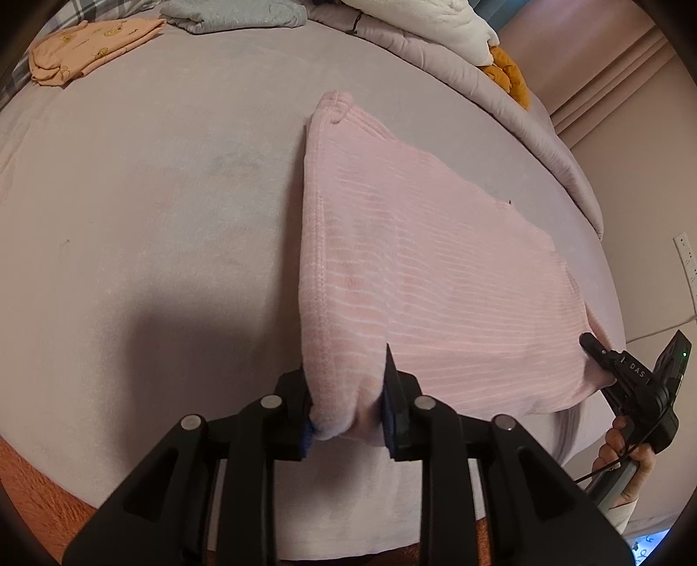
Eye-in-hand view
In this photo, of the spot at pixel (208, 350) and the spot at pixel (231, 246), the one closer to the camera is the spot at pixel (208, 350).
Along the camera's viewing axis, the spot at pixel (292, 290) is 14.1 cm out.
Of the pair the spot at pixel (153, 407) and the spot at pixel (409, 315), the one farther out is the spot at pixel (409, 315).
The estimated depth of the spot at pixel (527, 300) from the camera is 23.0 cm.
